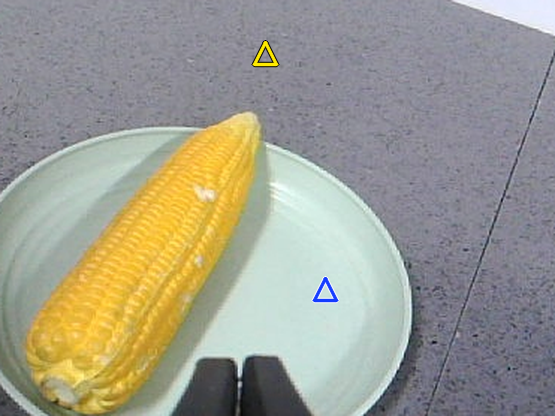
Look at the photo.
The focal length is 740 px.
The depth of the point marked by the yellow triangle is 51.4 centimetres.
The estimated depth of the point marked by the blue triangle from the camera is 35.5 centimetres.
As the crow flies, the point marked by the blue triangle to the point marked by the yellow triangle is 21.8 centimetres.
